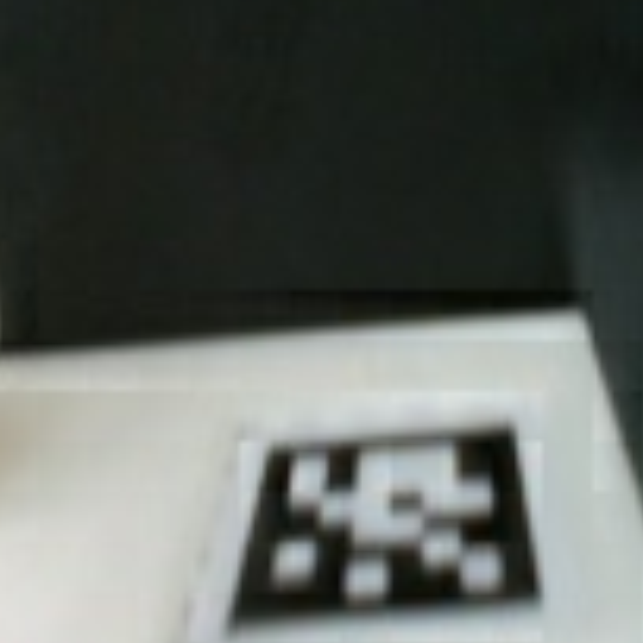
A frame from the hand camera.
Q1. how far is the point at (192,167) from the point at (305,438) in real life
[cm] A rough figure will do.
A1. ~2cm

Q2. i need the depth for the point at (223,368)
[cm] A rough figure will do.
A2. ~10cm

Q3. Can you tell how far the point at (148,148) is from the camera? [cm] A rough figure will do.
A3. ~10cm

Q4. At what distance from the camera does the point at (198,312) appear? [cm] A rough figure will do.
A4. ~10cm

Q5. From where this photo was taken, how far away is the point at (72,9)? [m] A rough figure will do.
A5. ~0.10m

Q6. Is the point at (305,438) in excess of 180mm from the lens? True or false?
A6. False

